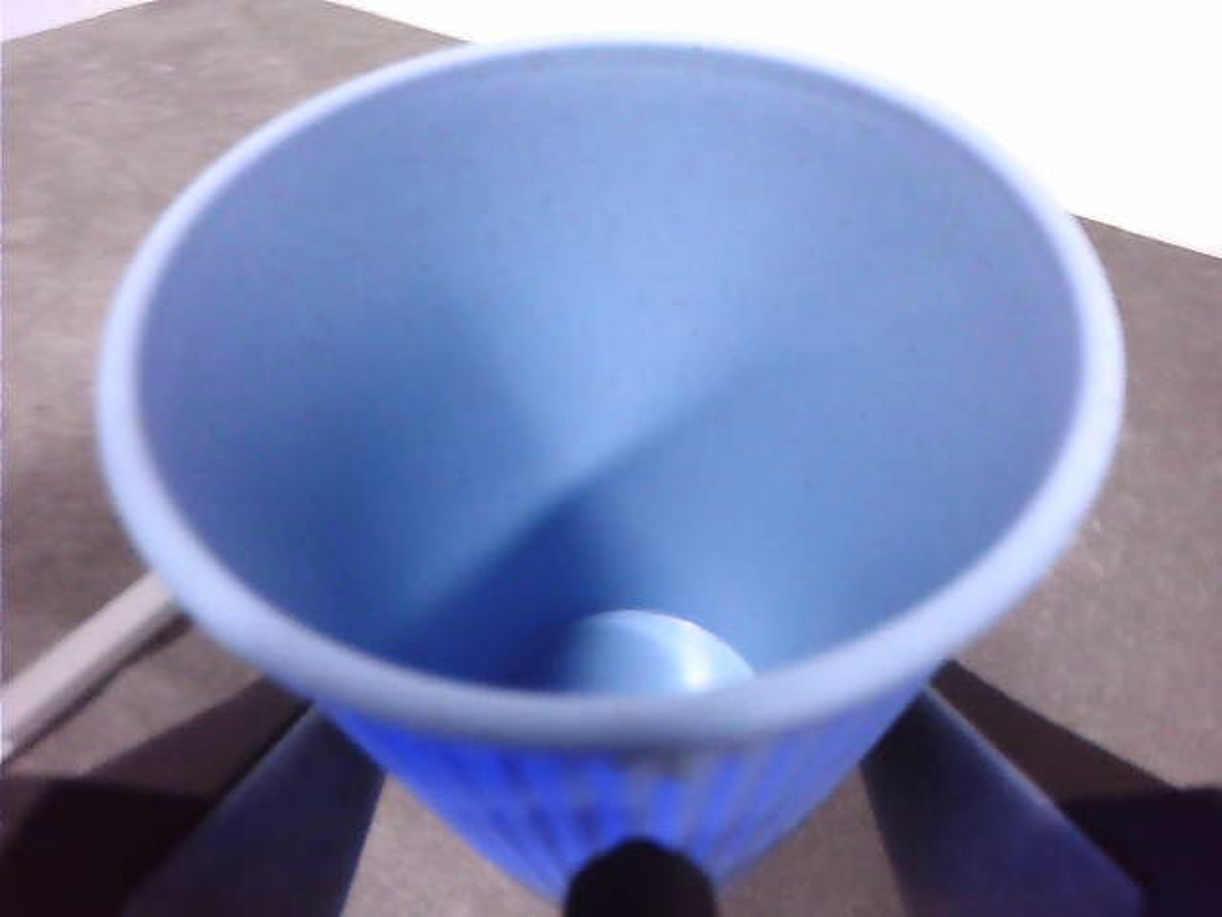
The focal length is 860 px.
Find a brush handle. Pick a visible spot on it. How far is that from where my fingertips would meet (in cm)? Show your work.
Where the fingertips would meet: pixel (625, 622), depth ≈ 13.4 cm
Brush handle: pixel (77, 667), depth ≈ 30.3 cm
Forward = object depth − fingertip depth = 30.3 − 13.4 = 16.9 cm
Right of the fingertips ≈ -19.2 cm
Down from the fingertips ≈ 4.8 cm
Distance = √(forward² + right² + down²) = √(16.9² + (-19.2)² + 4.8²) = 26.0 cm
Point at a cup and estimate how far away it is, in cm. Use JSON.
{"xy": [611, 384], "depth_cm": 12.1}
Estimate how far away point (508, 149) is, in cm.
9.8
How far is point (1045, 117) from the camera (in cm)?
60.5
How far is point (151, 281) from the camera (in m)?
0.07
